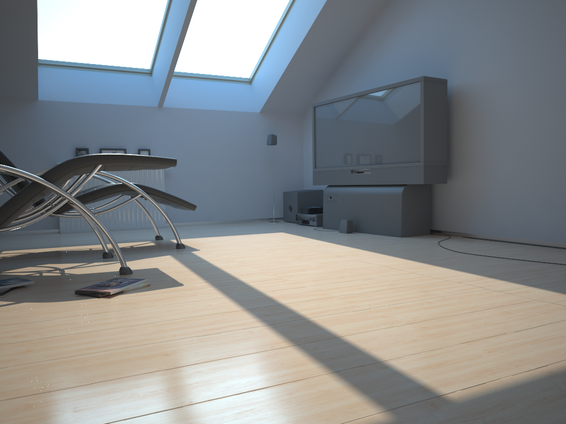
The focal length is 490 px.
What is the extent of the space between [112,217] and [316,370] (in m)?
4.92

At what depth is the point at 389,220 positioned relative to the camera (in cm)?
467

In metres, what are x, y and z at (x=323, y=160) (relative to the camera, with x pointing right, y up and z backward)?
(0.46, 0.59, -5.61)

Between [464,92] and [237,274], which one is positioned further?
[464,92]

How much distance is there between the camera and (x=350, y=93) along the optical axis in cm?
597

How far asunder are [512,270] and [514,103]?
177cm

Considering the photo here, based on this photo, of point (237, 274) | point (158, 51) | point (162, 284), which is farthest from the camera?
point (158, 51)

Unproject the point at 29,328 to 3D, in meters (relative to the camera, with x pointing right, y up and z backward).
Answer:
(-0.94, -0.43, -1.81)

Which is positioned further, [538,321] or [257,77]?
[257,77]

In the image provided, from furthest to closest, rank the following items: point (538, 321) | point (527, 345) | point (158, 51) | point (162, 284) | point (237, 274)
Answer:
point (158, 51)
point (237, 274)
point (162, 284)
point (538, 321)
point (527, 345)

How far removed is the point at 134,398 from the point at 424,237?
3731mm

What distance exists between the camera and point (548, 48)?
3695 millimetres

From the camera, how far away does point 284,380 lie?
1.29 metres

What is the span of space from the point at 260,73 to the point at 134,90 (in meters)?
1.68

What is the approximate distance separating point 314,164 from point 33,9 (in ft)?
10.5

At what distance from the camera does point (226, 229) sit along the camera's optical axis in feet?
18.5

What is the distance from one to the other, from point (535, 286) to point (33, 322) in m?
2.24

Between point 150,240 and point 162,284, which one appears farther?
point 150,240

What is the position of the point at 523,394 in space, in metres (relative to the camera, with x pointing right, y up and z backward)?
(0.58, -0.44, -1.18)

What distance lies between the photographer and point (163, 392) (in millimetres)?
1227

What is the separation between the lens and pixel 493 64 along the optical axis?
4.14 meters

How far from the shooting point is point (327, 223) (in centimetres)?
550

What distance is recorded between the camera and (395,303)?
6.86ft
